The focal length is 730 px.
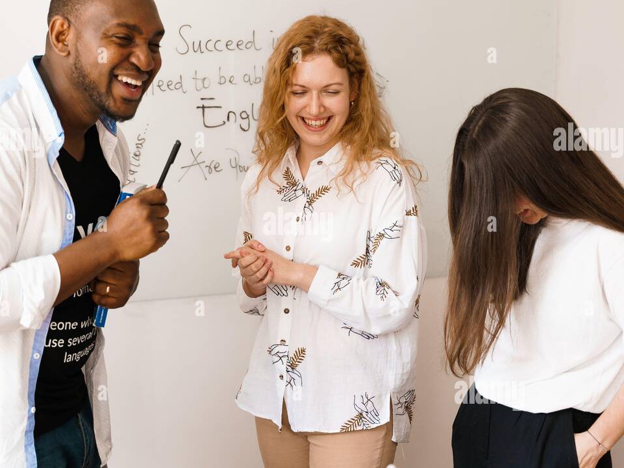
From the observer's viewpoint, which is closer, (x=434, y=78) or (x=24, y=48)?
(x=24, y=48)

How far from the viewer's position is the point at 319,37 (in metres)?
1.84

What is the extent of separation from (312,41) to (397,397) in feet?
3.03

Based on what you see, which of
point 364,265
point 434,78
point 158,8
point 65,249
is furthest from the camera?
point 434,78

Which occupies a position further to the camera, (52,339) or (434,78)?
(434,78)

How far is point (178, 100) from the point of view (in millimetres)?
2302

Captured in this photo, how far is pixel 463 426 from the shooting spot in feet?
4.97

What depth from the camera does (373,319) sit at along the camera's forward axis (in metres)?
1.75

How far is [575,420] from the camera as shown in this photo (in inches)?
54.6

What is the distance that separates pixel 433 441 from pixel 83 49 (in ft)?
6.76

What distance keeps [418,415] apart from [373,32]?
1.43 meters

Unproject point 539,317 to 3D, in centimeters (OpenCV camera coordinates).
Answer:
(45, 16, 143)

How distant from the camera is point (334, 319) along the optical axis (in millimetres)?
1835

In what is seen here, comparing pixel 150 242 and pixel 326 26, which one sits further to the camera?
pixel 326 26

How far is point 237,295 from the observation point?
2062mm

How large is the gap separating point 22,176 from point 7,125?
0.29 feet

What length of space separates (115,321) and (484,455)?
1270 millimetres

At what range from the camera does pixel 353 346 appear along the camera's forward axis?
1.82 m

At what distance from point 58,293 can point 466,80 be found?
2.01 meters

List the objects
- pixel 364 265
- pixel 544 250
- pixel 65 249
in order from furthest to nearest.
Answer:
pixel 364 265
pixel 544 250
pixel 65 249

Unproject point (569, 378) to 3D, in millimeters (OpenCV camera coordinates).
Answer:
(492, 278, 1391)

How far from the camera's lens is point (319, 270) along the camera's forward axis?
177 centimetres

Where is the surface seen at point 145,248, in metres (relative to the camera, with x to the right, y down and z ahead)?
(-0.30, 0.03, 1.30)
